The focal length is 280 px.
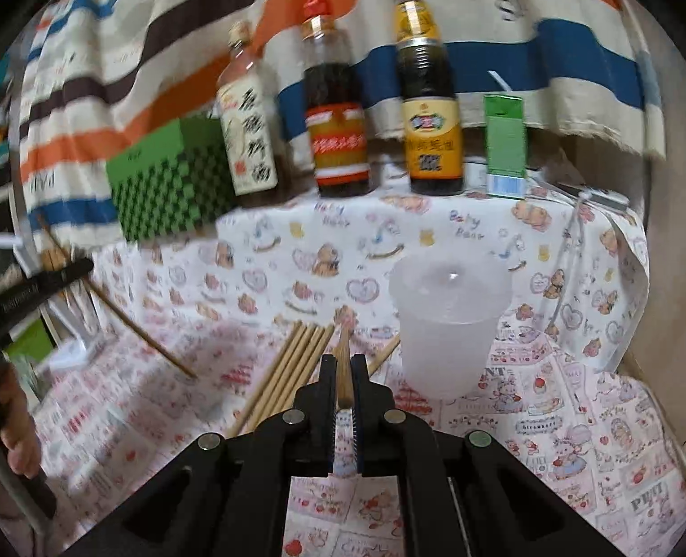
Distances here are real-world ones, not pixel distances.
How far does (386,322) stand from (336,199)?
0.490 feet

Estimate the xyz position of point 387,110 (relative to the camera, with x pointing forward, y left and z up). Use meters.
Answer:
(0.261, -0.049, 0.185)

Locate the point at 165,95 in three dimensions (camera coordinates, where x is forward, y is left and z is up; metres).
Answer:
(0.282, 0.266, 0.280)

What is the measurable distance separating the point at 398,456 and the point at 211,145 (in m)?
0.348

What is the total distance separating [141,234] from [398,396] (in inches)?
14.90

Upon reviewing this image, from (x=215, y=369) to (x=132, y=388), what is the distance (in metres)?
0.122

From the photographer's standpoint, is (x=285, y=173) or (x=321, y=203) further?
(x=285, y=173)

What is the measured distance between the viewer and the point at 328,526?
0.121 metres

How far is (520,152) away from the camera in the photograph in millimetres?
206

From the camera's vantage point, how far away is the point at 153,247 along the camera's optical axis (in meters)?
0.338

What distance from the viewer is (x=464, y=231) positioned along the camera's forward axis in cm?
24.4

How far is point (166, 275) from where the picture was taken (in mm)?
354

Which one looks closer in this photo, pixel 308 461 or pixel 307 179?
pixel 308 461

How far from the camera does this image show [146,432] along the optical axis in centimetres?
18.7

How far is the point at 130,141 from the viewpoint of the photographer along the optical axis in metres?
0.318

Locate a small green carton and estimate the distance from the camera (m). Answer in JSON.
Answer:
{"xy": [504, 141], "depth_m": 0.208}

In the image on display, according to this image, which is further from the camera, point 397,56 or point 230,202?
point 230,202

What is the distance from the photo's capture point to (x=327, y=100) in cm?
24.2

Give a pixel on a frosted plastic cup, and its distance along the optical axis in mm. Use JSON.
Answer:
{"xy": [450, 330], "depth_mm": 168}
